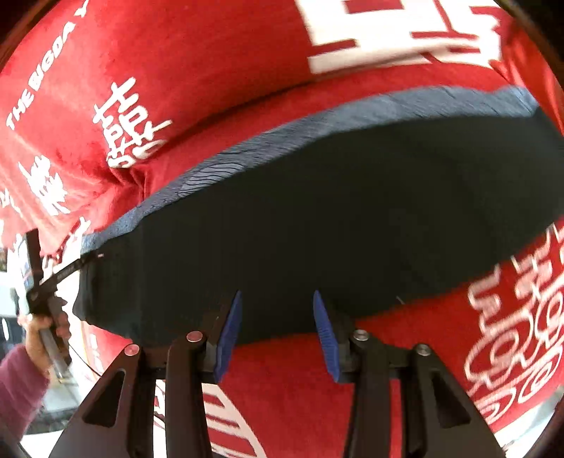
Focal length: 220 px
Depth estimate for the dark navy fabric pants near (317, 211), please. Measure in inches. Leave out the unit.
6.0

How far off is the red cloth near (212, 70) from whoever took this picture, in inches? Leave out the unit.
6.8

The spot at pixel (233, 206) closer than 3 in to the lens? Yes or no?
No.

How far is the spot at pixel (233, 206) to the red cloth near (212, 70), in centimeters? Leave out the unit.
15.4

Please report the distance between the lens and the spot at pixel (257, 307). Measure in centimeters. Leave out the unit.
15.9

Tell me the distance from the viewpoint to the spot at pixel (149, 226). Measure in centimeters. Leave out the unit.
24.1

